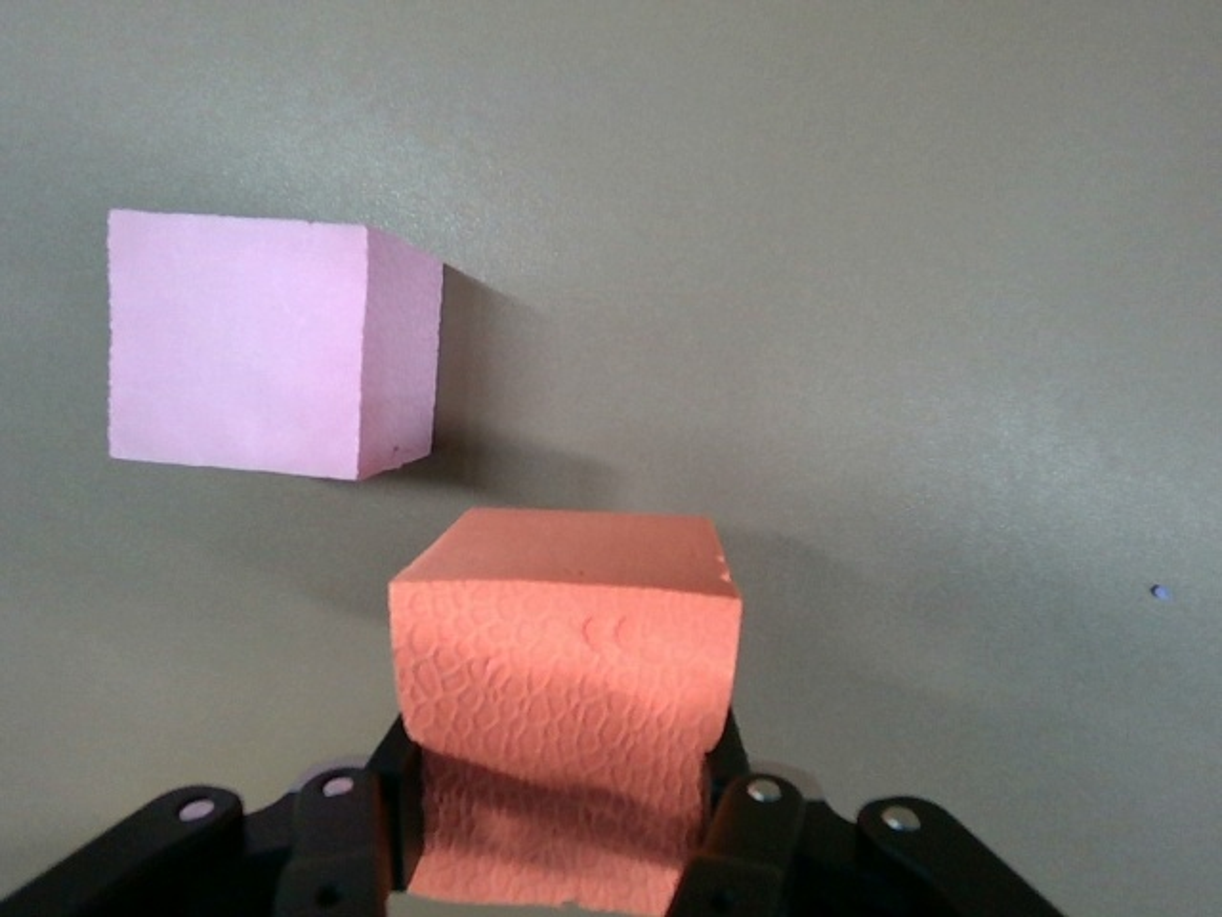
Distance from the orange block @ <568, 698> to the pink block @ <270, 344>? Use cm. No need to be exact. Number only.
11
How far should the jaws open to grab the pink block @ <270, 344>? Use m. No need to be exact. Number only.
0.06
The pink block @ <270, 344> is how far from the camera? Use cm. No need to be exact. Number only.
17
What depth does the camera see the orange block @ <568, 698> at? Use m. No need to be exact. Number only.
0.12
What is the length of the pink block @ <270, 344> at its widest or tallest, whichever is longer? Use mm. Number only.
83
